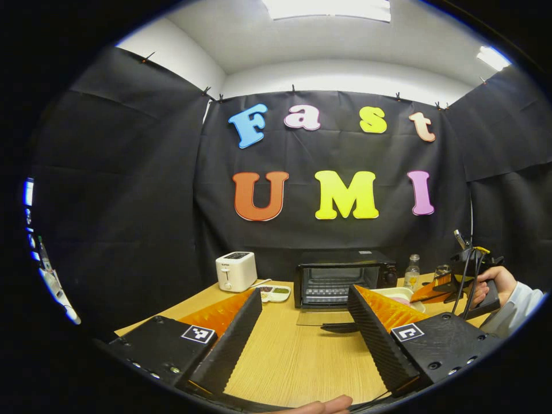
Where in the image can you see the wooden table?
(296, 363)

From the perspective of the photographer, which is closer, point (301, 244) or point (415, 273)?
point (415, 273)

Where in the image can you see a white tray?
[400,294]

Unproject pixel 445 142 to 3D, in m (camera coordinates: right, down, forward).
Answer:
(1.086, -0.509, 0.742)

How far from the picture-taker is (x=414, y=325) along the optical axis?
52mm

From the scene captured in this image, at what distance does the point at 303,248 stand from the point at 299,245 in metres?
0.029

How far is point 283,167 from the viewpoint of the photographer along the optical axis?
3.294 feet

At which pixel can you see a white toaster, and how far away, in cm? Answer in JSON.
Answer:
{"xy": [236, 270], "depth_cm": 66.1}

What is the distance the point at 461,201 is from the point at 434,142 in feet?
1.530

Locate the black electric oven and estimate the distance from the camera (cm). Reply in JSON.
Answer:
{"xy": [336, 276], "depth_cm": 69.1}

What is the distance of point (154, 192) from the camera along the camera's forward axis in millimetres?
731

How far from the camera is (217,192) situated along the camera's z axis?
39.24 inches

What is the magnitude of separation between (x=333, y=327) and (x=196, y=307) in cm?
44.7

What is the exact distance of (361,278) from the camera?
65.0 cm

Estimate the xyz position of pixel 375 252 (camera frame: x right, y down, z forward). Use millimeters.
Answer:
(390, 205, 630)

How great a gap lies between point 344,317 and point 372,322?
0.501 metres

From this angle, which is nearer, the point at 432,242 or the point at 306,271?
the point at 306,271

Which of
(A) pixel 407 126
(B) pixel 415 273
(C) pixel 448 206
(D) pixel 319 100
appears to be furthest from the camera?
(D) pixel 319 100

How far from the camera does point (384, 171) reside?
879mm

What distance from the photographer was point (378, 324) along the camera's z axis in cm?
6.9

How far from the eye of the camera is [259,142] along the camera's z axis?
104.8cm
